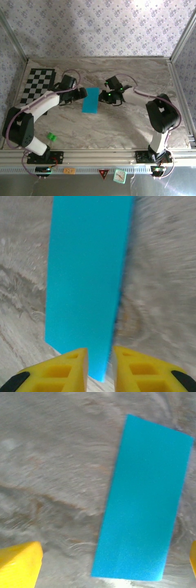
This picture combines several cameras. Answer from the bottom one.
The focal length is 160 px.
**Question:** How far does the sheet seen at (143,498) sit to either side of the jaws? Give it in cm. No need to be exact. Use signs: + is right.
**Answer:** 4

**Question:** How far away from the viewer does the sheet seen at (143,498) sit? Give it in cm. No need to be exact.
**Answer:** 20

